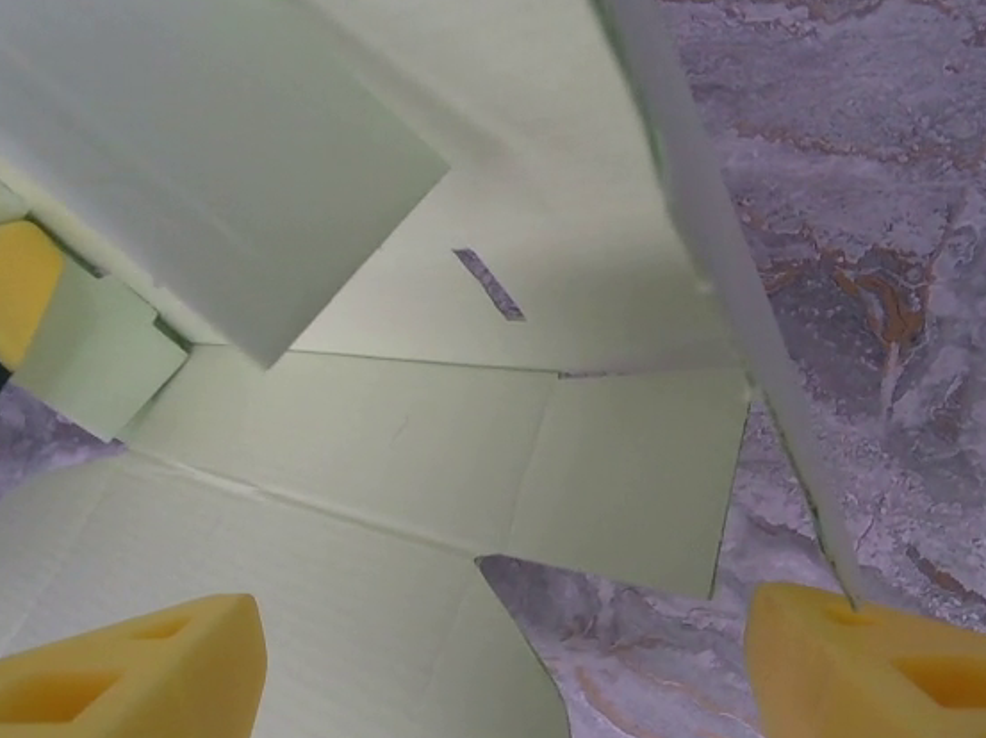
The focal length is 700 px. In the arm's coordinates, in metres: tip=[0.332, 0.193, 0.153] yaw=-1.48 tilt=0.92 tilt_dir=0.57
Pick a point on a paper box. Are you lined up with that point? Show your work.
Paper box: pixel (373, 154)
Spot straight below the gripper: (743, 609)
Error right in the image ≈ 0.003 m
Error up in the image ≈ 0.054 m
Image right, in the arm's axes = (cos(yaw), sin(yaw)) = (cos(-1.48), sin(-1.48)) = (0.091, -0.996)
Image up, in the arm's axes = (-sin(yaw), cos(yaw)) = (0.996, 0.091)
Move = error right × image right + error up × image up = 0.003 × (0.091, -0.996) + 0.054 × (0.996, 0.091) = (0.054, 0.002) m
New position = tip + move = (0.332, 0.193) + (0.054, 0.002) = (0.386, 0.195) m
Distance to move = √(0.054² + 0.002²) = 0.054 m
Lined up (within 0.02 m)? 0.054 ≥ 0.02, so no
